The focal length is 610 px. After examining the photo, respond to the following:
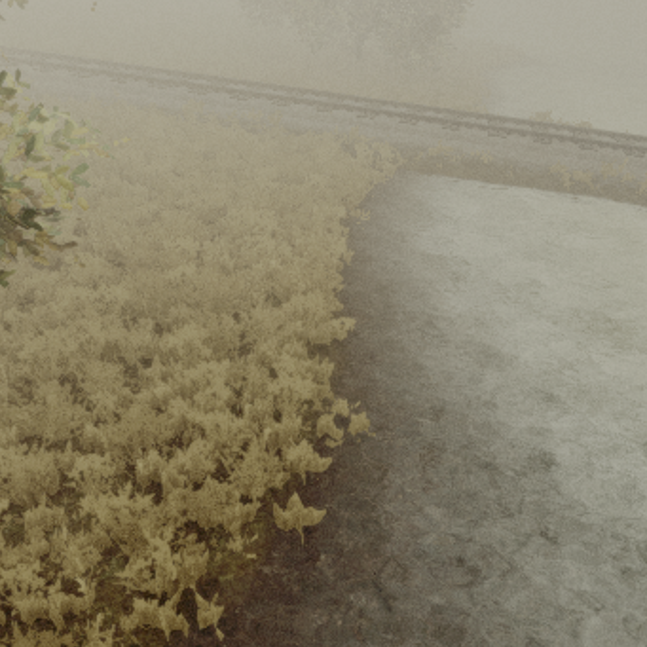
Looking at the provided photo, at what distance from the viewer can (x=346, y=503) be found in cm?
680

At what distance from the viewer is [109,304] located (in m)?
9.36

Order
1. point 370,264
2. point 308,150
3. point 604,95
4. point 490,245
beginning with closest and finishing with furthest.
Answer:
1. point 370,264
2. point 490,245
3. point 308,150
4. point 604,95

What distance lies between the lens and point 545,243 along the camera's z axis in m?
13.7

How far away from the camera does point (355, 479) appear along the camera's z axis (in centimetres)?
711

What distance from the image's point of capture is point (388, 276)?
11547 mm

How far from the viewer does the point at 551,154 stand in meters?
17.7

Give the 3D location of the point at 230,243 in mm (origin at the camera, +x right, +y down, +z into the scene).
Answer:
(-1772, -1561, 11943)

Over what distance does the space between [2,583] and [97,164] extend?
454 inches

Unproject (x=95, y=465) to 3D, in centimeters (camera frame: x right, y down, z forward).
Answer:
(-234, 147, 653)

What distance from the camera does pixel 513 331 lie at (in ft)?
33.7

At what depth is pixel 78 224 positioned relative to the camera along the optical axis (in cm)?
1238

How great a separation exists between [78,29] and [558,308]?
29595mm

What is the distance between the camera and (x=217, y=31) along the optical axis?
34651 mm

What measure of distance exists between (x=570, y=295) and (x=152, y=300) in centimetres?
779

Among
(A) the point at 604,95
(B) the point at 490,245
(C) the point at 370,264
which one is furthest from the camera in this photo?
(A) the point at 604,95

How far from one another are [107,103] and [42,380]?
13.9 metres

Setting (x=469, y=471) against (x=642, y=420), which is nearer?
(x=469, y=471)

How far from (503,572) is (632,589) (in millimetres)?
1352

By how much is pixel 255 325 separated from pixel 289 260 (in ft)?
7.81

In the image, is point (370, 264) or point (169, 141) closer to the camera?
point (370, 264)

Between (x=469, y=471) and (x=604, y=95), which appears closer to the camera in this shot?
(x=469, y=471)

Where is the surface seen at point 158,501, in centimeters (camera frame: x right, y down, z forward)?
(-174, 190, 668)
